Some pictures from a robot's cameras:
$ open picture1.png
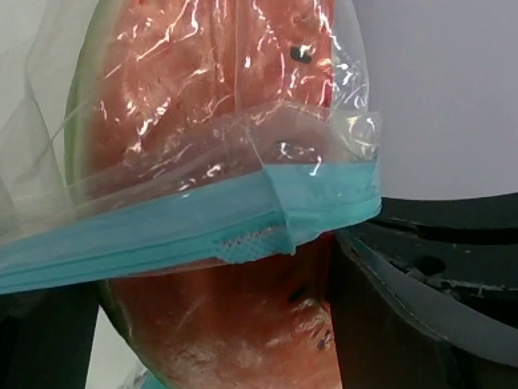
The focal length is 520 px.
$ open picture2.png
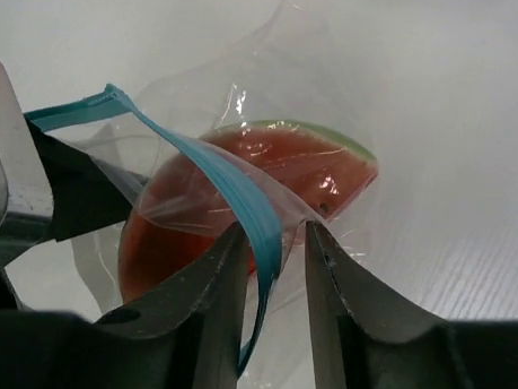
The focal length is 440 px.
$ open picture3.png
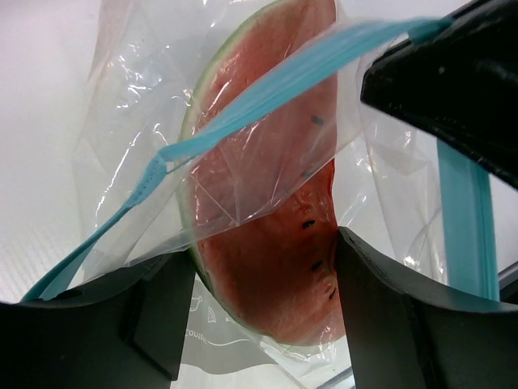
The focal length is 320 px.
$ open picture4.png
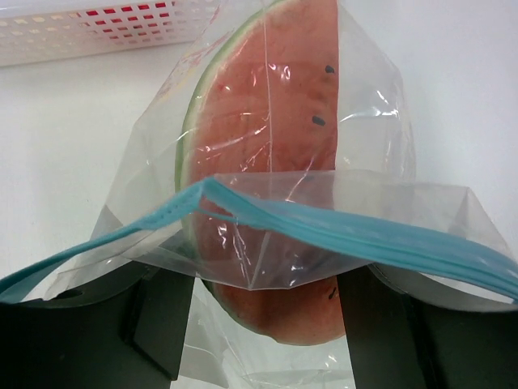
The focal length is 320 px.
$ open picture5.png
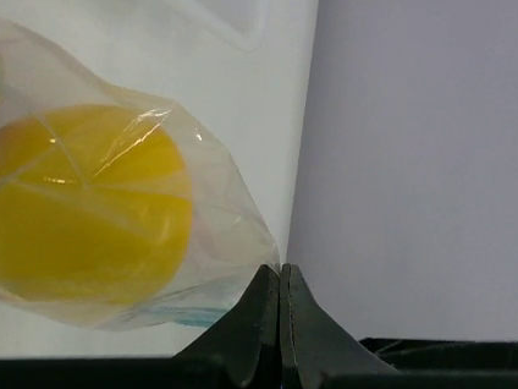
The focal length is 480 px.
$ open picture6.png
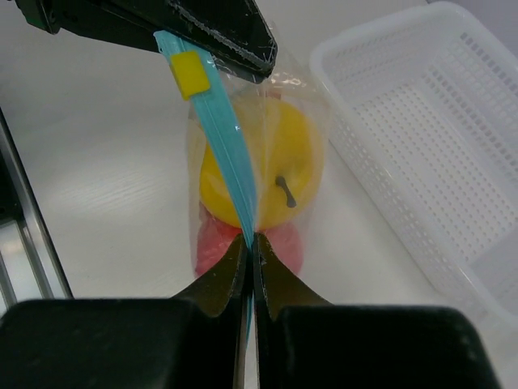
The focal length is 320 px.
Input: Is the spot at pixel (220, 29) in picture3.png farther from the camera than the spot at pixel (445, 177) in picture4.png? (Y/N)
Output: N
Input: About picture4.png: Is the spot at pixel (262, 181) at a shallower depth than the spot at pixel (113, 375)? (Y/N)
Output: N
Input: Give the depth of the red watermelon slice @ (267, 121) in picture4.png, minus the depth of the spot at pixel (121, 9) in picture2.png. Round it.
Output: -0.25 metres
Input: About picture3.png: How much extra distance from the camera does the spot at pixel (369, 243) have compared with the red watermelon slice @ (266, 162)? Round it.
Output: 0.13 metres
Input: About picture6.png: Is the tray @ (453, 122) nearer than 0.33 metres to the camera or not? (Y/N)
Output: N
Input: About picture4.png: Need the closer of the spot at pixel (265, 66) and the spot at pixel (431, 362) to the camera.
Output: The spot at pixel (431, 362)
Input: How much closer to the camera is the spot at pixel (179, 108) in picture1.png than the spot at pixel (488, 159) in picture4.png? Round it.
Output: 0.18 metres
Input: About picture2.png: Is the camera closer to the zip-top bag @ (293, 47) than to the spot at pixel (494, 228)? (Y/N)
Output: N
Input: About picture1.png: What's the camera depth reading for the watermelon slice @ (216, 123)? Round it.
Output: 0.11 metres
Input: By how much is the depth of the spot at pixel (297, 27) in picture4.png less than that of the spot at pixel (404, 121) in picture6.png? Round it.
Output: 0.35 metres
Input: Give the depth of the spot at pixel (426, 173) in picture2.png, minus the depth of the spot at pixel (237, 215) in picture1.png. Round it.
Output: 0.19 metres
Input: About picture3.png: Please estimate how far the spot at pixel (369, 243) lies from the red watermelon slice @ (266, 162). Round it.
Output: 0.16 metres
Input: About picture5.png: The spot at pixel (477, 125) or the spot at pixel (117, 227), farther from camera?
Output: The spot at pixel (477, 125)
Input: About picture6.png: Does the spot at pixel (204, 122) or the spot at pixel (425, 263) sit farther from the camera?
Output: The spot at pixel (425, 263)
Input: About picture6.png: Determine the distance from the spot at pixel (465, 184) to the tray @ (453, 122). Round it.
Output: 0.10 metres
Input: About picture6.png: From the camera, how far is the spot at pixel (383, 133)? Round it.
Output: 0.45 metres
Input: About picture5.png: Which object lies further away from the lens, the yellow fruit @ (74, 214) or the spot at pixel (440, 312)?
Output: The spot at pixel (440, 312)
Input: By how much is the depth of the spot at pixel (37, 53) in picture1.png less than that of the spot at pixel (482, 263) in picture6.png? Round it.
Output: 0.13 metres
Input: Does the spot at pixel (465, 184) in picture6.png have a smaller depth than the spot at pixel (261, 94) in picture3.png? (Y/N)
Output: N
